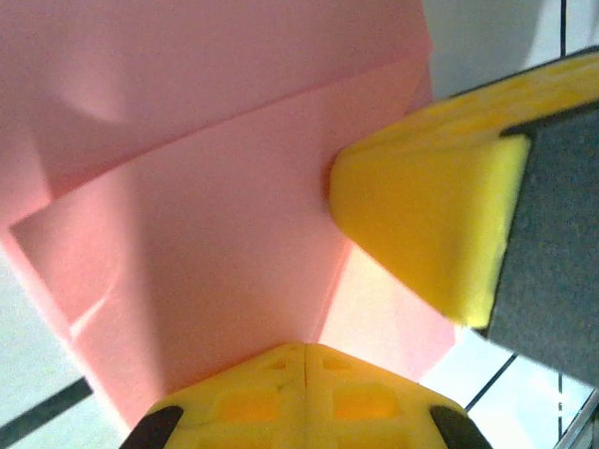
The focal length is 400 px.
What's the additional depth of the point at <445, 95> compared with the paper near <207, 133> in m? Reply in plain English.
The depth of the point at <445, 95> exceeds that of the paper near <207, 133> by 0.036 meters.
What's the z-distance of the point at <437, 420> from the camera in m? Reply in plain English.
The point at <437, 420> has a depth from the camera of 0.061 meters.
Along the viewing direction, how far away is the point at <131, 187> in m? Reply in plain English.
The distance from the camera to the point at <131, 187> is 0.065 meters.
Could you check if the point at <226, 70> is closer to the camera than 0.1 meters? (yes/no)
Yes
